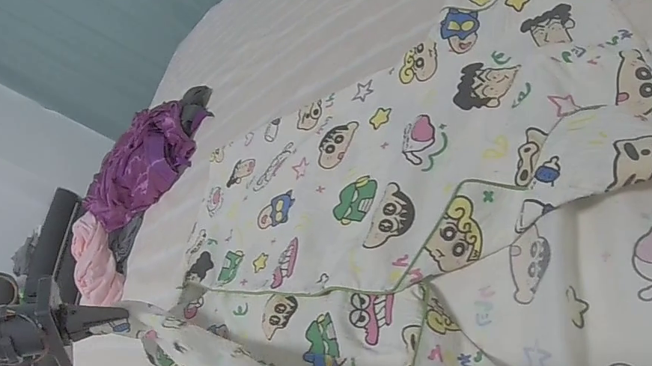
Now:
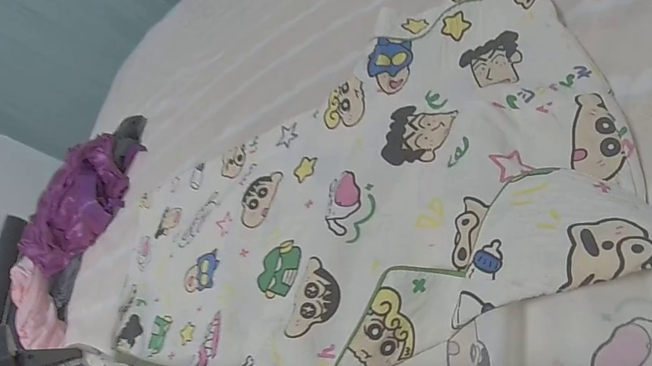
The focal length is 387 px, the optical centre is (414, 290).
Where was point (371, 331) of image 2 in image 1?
[446, 233]
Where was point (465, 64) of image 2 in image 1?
[526, 30]
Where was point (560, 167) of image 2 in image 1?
[606, 104]
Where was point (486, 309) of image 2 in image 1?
[546, 210]
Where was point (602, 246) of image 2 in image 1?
[641, 153]
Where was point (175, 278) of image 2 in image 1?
[248, 218]
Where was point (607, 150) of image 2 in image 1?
[645, 92]
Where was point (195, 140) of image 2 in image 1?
[267, 102]
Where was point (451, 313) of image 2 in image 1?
[514, 221]
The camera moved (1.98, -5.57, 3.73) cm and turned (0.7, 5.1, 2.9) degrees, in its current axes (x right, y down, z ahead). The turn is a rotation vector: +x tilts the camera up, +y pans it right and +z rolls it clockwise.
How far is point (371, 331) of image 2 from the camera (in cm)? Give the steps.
Match in image 1: (446, 233)
Lens distortion: small
With the camera's turn undone = (446, 233) rotated by (-0.7, -5.1, -2.9) degrees = (409, 237)
Shift in y = 237 - 331 = -94 px
Pixels from centre = 237 - 290 = -53 px
Depth = (focal length * move down - pixels from centre * move ahead) / shift = (387 * (-5.57) - (-53) * 3.73) / (-94) = (-2155.59 - (-197.69)) / (-94) = -1957.9 / (-94) = 20.8 cm
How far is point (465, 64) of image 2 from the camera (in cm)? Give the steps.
Match in image 1: (526, 30)
Lens distortion: too large to triangulate
Depth by eye: about 24.6 cm
